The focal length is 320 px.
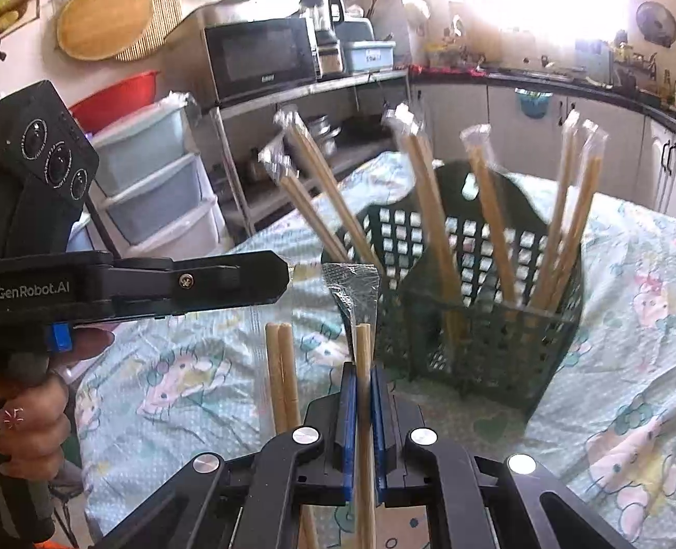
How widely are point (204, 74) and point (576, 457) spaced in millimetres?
1111

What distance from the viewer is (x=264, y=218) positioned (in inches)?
42.10

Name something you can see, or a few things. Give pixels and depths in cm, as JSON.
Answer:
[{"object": "green basket", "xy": [495, 327], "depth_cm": 17.4}]

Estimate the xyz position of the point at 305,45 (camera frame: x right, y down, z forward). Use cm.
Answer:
(-13.1, -80.0, 89.8)

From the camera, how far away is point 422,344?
0.751 feet

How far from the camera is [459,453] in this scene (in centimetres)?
6.7

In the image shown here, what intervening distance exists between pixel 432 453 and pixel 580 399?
0.719 feet

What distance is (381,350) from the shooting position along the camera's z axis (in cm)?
26.3

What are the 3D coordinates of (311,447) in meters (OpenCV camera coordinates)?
(-0.008, 0.044, 0.073)

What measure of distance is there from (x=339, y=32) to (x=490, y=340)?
1.673 metres

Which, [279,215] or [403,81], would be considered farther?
[403,81]

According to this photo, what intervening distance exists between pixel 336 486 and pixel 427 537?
0.153 metres

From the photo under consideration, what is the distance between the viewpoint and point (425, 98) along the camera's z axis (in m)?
1.495

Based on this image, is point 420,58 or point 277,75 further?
point 420,58

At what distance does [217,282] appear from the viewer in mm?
98

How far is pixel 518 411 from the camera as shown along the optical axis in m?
0.203

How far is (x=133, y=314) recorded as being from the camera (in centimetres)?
8.1

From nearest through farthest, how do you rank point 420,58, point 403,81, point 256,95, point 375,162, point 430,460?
point 430,460 < point 375,162 < point 256,95 < point 403,81 < point 420,58
